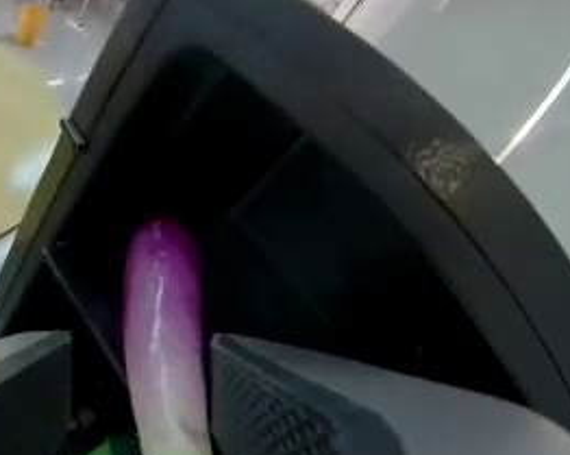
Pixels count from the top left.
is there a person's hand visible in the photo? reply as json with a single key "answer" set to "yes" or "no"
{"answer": "no"}

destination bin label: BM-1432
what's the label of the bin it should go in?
it should go in the bin labelled BM-1432.

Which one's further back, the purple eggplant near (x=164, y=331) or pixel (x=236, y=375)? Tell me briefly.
It would be the purple eggplant near (x=164, y=331).

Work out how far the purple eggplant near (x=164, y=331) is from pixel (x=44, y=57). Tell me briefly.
Somewhere around 2580 millimeters.

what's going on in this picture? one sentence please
a long, shiny purple and white object, like an eggplant, sits between two grey gripper fingers over a black container.

